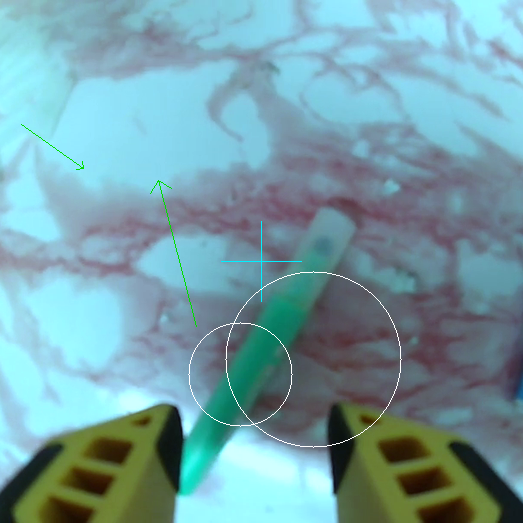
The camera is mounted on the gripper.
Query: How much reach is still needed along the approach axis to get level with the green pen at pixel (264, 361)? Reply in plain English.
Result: It's 34 millimetres.
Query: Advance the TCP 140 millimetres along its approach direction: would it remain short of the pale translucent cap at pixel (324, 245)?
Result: No.
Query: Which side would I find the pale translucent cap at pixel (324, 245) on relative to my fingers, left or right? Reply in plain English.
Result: It's right for the pale translucent cap at pixel (324, 245).
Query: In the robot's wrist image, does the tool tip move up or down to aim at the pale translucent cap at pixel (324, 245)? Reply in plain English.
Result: Direction: up.
